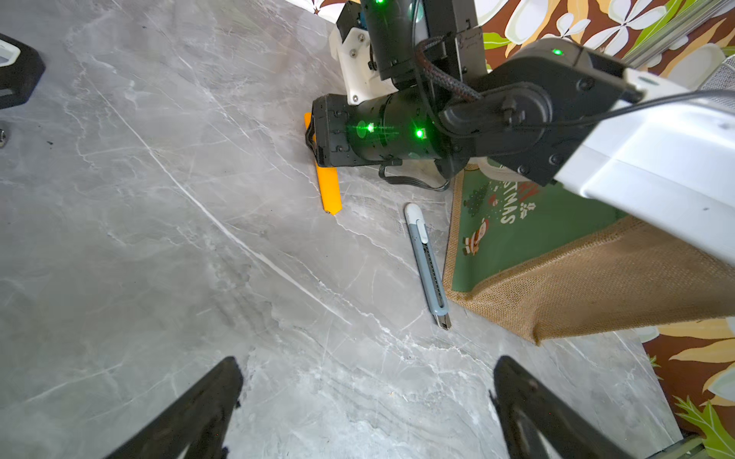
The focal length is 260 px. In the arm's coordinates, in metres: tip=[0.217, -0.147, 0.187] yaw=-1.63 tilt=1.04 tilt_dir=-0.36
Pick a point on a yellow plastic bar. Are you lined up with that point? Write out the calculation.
Yellow plastic bar: at (327, 179)
Going straight down, the gripper lands at: (279, 374)
Offset right in the image ≈ 0.027 m
Offset up in the image ≈ 0.206 m
Image right, in the arm's axes = (cos(yaw), sin(yaw)) = (cos(-1.63), sin(-1.63)) = (-0.059, -0.998)
Image up, in the arm's axes = (-sin(yaw), cos(yaw)) = (0.998, -0.059)
Move = offset right * image right + offset up * image up = 0.027 * (-0.059, -0.998) + 0.206 * (0.998, -0.059) = (0.204, -0.039) m
Goal = tip + move = (0.217, -0.147) + (0.204, -0.039) = (0.421, -0.186) m
Length of the move = sqrt(0.204^2 + (-0.039)^2) = 0.208 m
Lined up (within 0.02 m)? 0.208 >= 0.02, so no
